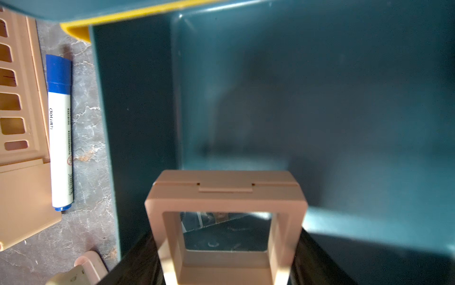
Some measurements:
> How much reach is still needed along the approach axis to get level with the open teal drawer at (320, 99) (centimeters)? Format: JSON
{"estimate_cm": 3.7}
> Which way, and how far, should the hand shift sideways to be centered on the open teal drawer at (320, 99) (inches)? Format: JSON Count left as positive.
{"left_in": -2.3}
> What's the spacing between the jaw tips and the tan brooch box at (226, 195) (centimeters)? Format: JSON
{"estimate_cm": 4.2}
